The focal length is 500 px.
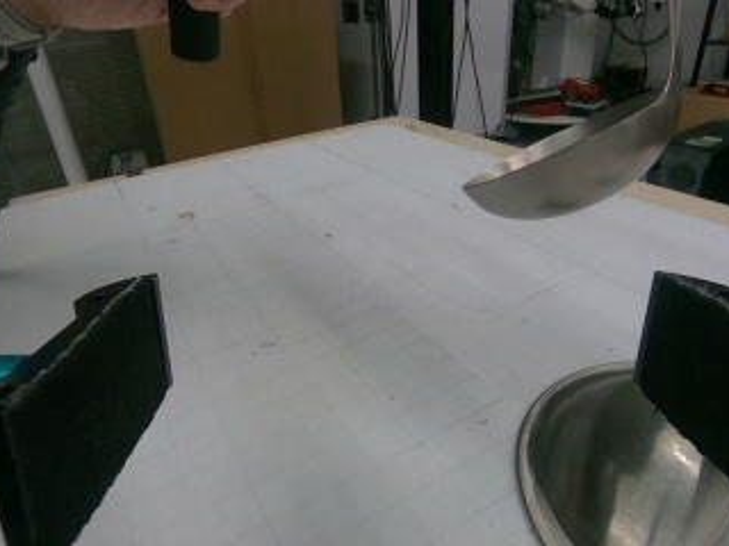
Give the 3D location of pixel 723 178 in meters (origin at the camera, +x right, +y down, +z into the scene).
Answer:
(1.038, -0.274, 1.459)

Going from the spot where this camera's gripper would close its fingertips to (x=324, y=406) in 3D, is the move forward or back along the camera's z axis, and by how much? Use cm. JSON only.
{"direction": "forward", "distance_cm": 12.6}

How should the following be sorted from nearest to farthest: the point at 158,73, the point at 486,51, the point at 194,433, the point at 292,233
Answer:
1. the point at 194,433
2. the point at 292,233
3. the point at 158,73
4. the point at 486,51

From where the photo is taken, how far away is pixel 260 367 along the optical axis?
26.8 centimetres

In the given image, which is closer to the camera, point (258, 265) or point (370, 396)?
point (370, 396)

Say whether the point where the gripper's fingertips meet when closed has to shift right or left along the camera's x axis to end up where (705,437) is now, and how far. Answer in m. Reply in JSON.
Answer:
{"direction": "right", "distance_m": 0.049}

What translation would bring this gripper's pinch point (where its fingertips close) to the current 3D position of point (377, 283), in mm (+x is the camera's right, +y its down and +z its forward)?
(3, 1, 224)

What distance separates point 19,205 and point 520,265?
53.7cm

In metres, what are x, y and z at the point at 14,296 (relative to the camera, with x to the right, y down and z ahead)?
(-0.258, 0.018, 0.355)

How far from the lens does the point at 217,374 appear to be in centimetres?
26.5

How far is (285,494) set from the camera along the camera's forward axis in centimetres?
19.7

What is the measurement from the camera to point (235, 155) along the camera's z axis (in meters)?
0.651

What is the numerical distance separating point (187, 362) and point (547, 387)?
190 millimetres

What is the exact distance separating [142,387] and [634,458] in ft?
0.646

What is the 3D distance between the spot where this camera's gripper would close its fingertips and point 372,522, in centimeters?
11.3

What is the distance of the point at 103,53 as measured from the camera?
6.440ft

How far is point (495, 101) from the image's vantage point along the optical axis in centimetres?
207.9

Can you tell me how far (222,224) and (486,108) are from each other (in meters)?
1.861

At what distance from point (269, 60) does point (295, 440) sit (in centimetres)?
191.3

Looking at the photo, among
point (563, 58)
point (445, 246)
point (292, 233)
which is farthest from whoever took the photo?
point (563, 58)

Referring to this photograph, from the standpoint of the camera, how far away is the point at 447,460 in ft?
0.678

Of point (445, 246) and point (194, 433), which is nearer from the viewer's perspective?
point (194, 433)

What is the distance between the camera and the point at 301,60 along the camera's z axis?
193.1 cm

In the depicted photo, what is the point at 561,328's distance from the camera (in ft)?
0.921

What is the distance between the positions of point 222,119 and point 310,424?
187.7cm

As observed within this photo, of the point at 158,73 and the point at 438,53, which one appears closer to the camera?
the point at 438,53

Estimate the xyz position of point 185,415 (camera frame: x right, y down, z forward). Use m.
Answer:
(-0.087, 0.070, 0.239)
